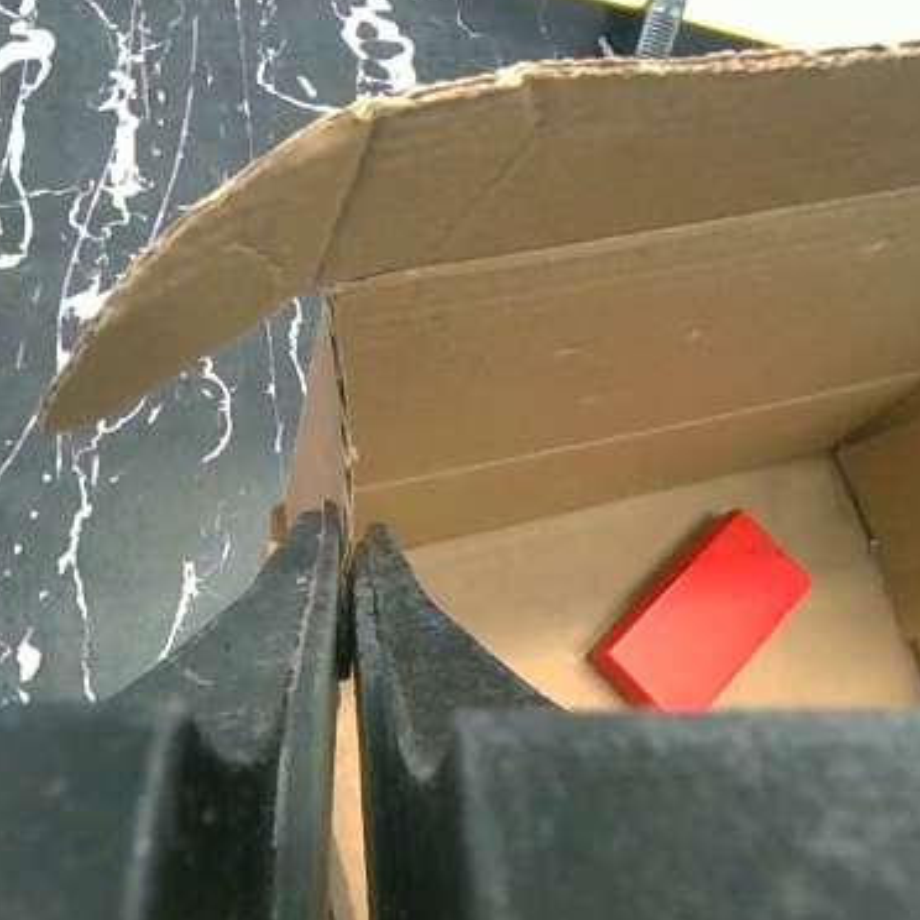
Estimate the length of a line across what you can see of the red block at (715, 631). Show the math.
Actual span ≈ 3.2 cm
Opposite edges: (654, 578), (749, 661)
Span in the image = √((749 − 654)² + (661 − 578)²) = 126 px
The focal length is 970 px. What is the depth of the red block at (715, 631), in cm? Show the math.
Distance = focal length × actual span / span in the image = 970 × 3.2 / 126 = 24.6 cm
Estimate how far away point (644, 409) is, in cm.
20.5
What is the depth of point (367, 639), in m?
0.096
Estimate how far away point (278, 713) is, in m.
0.076
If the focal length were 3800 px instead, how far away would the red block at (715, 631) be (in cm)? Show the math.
Distance = focal length × actual span / span in the image = 3800 × 3.2 / 126 = 96.5 cm
